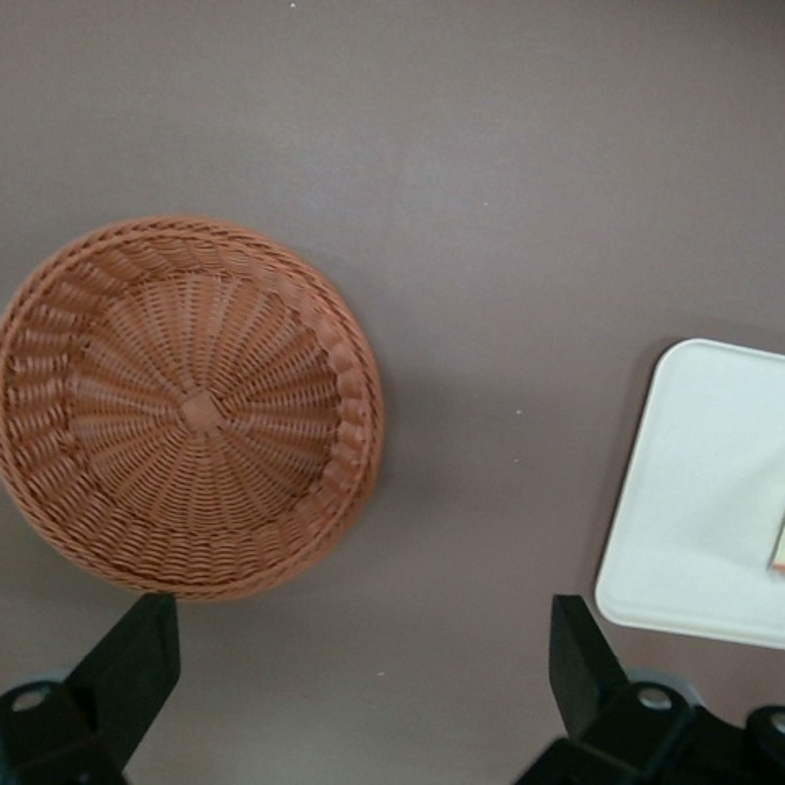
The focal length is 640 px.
Ignoring left-right and up-down, how far ahead of the fingers along the tool axis is the round reddish-brown basket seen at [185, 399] in centimetres? Round it. Answer in JSON.
Answer:
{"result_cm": 35}
How far are the gripper fingertips from the black machine seen at [72, 731] in centimetres? Round it. Answer in JSON.
Answer:
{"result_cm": 8}
How big is the sideways gap from the hand to the round reddish-brown basket, and which way in centimetres? Round it. Answer in JSON. Use signs: + is right.
Answer:
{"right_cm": -17}
